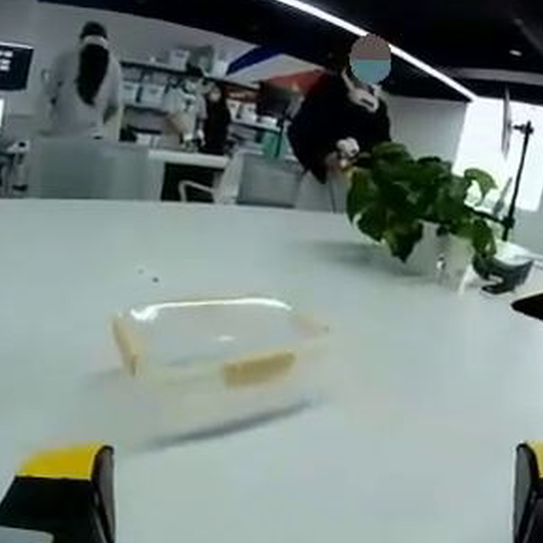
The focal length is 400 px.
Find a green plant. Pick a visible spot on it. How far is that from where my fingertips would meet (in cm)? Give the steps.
Where the fingertips would meet: at (322, 416), depth ~ 12.4 cm
Green plant: at (404, 194), depth ~ 82.7 cm
Ahead = object depth - fingertip depth = 82.7 - 12.4 = 70.3 cm
Right of the fingertips ~ 16.0 cm
Down from the fingertips ~ -19.5 cm
Total distance = sqrt(ahead**2 + right**2 + down**2) = sqrt(70.3**2 + 16.0**2 + (-19.5)**2) = 74.7 cm
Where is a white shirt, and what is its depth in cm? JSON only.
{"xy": [74, 119], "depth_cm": 192.9}
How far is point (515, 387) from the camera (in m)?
0.470
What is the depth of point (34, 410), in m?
0.242
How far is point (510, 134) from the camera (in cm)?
221.9
